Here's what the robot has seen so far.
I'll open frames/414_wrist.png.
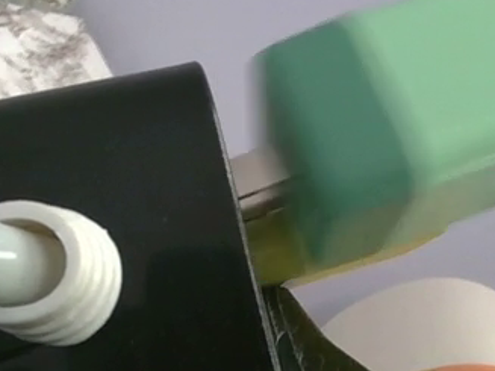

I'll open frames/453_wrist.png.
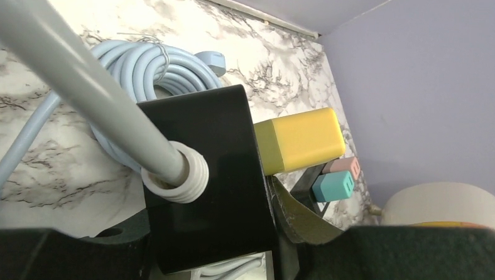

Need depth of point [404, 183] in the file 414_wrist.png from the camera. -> 9.5 centimetres
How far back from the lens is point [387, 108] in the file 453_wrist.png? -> 67.8 centimetres
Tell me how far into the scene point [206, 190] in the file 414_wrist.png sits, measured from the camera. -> 7.6 centimetres
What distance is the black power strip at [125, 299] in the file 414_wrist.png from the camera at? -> 7.0 centimetres
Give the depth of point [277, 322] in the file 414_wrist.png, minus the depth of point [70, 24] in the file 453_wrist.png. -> -8.6 centimetres
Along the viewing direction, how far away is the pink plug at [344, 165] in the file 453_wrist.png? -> 39.9 centimetres
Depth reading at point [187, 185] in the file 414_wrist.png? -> 7.5 centimetres
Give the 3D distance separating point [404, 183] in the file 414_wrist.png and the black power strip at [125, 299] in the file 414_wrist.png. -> 4.5 centimetres
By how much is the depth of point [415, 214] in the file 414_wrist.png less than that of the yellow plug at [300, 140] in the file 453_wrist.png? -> 2.3 centimetres
